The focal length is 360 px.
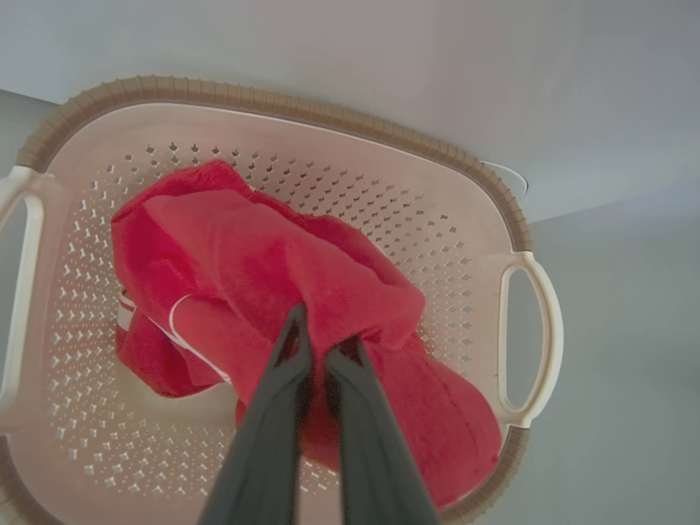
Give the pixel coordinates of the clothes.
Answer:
(260, 270)

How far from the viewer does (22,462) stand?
13.3 cm

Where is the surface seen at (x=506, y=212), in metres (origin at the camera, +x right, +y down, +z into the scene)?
(0.107, -0.034, 0.254)

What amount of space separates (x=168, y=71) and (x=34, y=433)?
211 millimetres

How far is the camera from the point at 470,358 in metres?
0.26

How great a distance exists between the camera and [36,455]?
0.462ft

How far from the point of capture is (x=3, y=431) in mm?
129

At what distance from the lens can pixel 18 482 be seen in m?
0.13

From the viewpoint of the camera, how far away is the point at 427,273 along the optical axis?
299mm

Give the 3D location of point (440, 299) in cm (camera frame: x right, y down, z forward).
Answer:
(7.2, 3.0, 28.8)

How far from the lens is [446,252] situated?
28.8 centimetres

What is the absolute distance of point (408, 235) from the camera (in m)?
0.31

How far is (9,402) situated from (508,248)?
0.964ft
